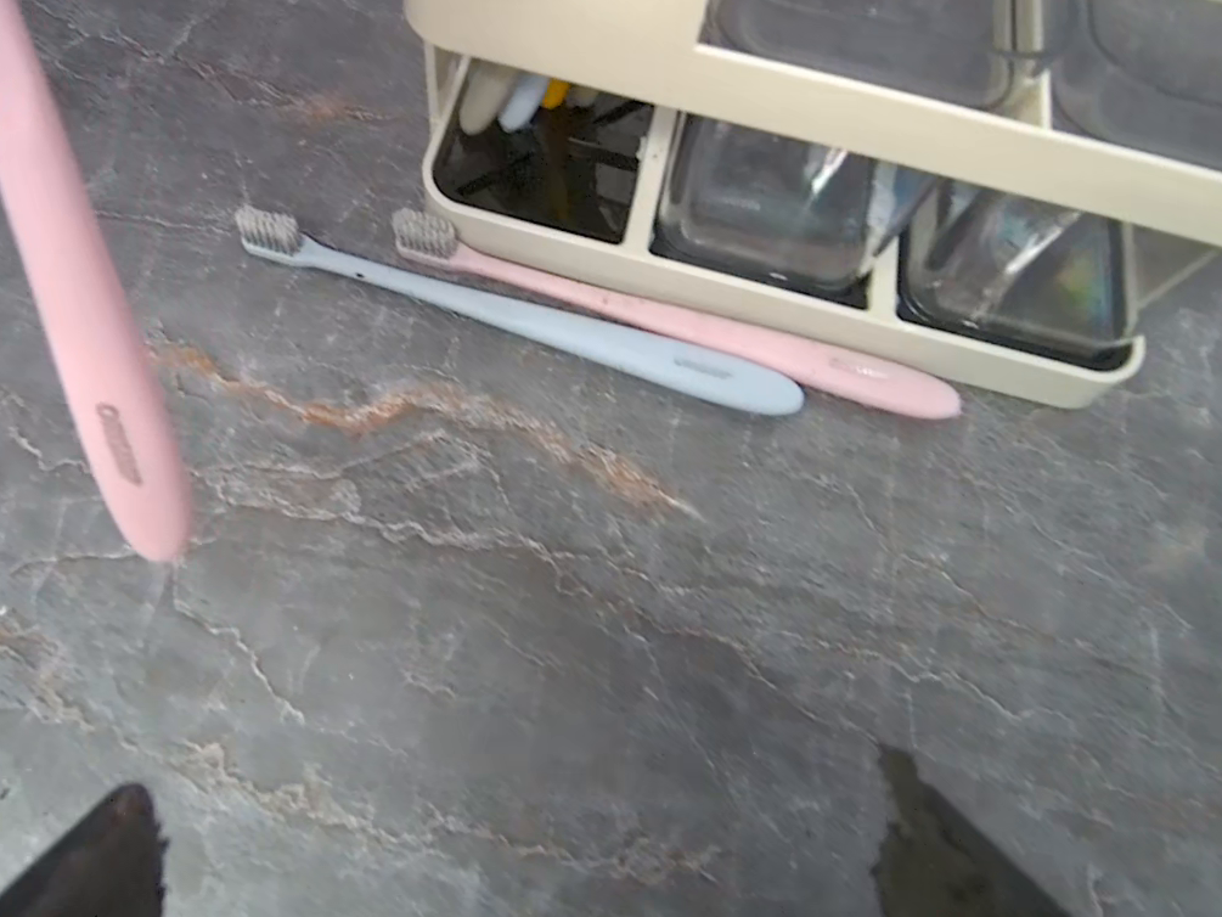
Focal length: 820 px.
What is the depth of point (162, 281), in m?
0.265
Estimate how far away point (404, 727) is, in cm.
21.5
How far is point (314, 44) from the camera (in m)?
0.309
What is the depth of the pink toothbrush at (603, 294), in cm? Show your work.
True span ~ 18.4 cm
Opposite edges: (394, 228), (959, 408)
Span in pixels = sqrt((959 - 394)**2 + (408 - 228)**2) = 593 px
Depth = focal length * true span / span in pixels = 820 * 18.4 / 593 = 25.4 cm
